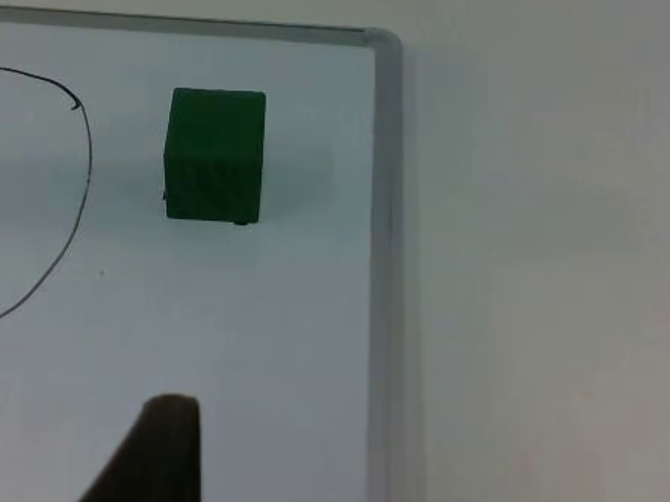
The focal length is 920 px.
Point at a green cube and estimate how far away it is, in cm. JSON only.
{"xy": [217, 127], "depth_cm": 45.8}
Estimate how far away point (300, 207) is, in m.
0.493
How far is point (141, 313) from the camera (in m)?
0.447
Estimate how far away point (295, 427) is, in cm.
40.7
